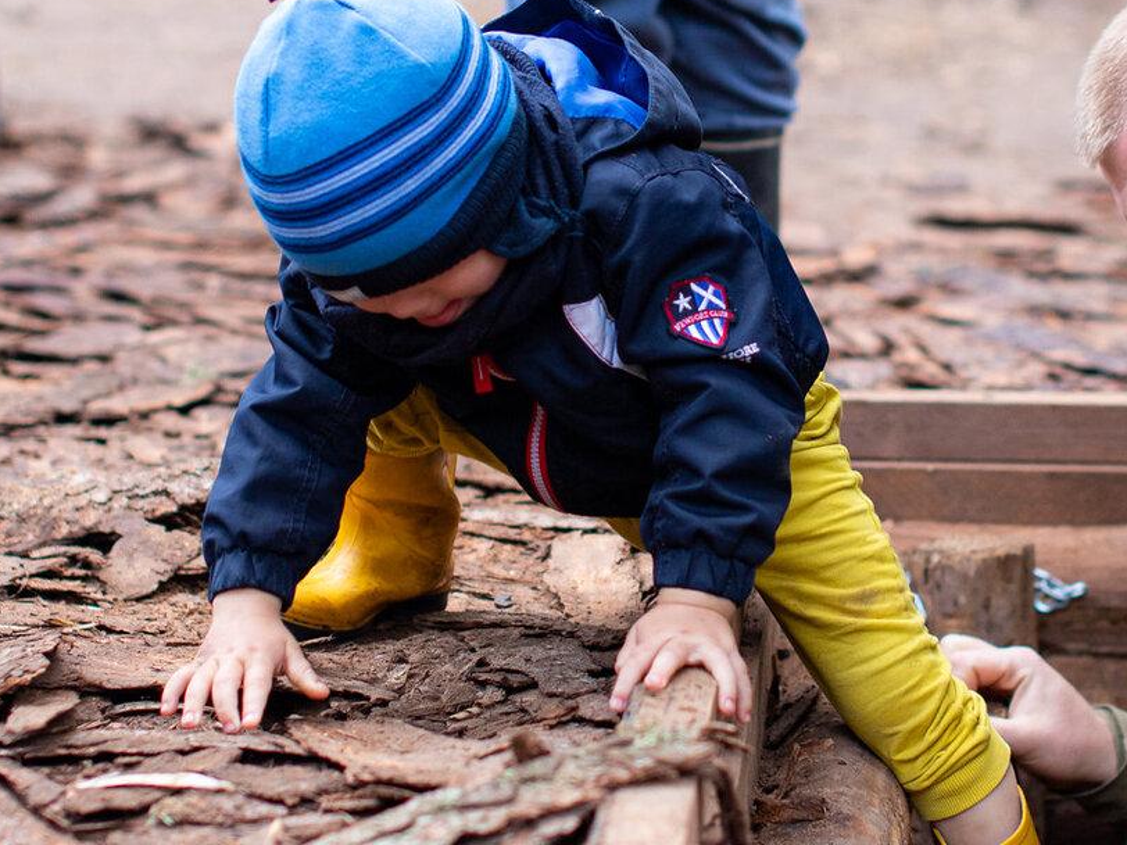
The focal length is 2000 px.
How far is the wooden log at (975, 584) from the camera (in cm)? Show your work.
Edge pixels: (899, 553), (1034, 553)
Physical span ~ 20.6 cm
Apparent span = 1034 - 899 = 135 px
Distance from the camera = focal length * physical span / apparent span = 2000 * 20.6 / 135 = 305.2 cm
